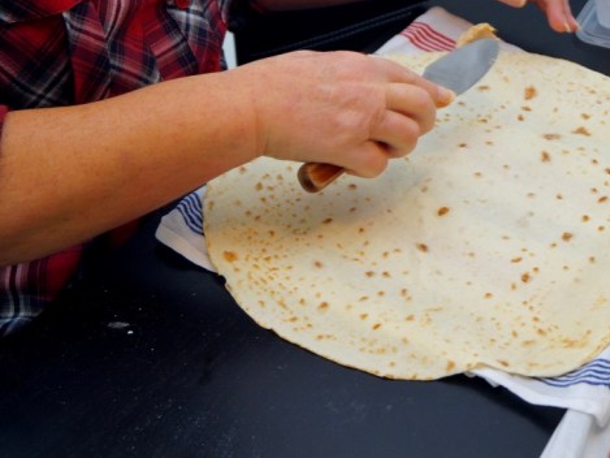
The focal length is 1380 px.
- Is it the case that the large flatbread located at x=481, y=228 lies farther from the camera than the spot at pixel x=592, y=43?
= no
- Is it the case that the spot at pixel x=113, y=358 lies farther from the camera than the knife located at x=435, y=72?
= no
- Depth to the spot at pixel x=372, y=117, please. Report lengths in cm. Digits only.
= 98.7
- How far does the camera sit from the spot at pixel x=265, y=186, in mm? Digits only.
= 1060
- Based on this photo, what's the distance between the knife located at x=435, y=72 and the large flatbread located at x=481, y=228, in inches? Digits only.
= 6.2
